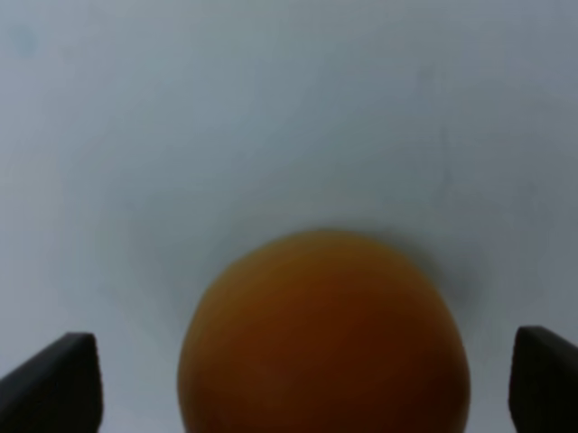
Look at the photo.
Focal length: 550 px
[request] Please report the distance between the lens and the peach at pixel (323, 334). [centimetres] Say it as you would aloud.
[reply] Twelve centimetres
[request] Length of the straight line joining the peach at pixel (323, 334) and the point at (2, 366), in centimetres? Say it as you would aloud.
[reply] Eleven centimetres
[request] What's the depth of the point at (247, 45) in this frame, in centimetres? Say it as you would aloud.
[reply] Fourteen centimetres
[request] Straight-line distance, the point at (252, 19) to the point at (123, 48), in centimetres? Say it as you would aloud.
[reply] Three centimetres
[request] Give the depth of the point at (123, 48) relative to the camera. [centimetres] Say it as you would aloud.
[reply] Fourteen centimetres
[request] distance camera the point at (309, 292)
[centimetres] Say it as you would aloud.
[reply] Thirteen centimetres
[request] How far apart, point to point, are the point at (272, 180) and the point at (309, 292), in centimetres? Say it as you would aloud.
[reply] Four centimetres
